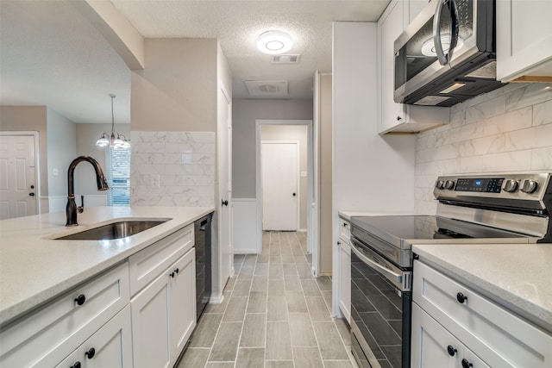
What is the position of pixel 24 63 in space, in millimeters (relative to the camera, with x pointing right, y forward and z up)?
(-2890, 2971, 1388)

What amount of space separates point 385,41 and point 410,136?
0.75m

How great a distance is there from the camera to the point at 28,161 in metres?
4.71

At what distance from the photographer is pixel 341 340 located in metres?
1.83

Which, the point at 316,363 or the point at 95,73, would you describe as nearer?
the point at 316,363

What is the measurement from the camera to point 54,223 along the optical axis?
1471mm

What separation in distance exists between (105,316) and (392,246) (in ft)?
3.64

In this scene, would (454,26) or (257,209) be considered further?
(257,209)

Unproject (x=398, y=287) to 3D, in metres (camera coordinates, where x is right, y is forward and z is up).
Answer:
(0.50, 1.05, -0.42)

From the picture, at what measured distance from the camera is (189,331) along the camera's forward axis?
1.71m

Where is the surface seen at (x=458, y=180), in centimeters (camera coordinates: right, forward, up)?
(105, 148, 2)

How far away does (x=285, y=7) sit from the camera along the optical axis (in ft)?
6.35

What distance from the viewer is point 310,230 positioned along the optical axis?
402 cm

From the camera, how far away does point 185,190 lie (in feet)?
7.85

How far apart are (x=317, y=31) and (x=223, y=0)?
841 millimetres

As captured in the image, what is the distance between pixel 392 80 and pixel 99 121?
6.18 metres

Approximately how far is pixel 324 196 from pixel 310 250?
51.3 inches

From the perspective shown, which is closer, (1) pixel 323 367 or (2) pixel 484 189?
(2) pixel 484 189

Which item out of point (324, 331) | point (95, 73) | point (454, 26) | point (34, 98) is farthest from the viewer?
point (34, 98)

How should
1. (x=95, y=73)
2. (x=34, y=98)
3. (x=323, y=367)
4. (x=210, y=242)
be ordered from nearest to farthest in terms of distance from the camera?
(x=323, y=367) → (x=210, y=242) → (x=95, y=73) → (x=34, y=98)

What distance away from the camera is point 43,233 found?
47.4 inches

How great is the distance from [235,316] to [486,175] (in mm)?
2001

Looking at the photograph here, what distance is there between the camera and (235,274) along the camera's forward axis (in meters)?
3.10
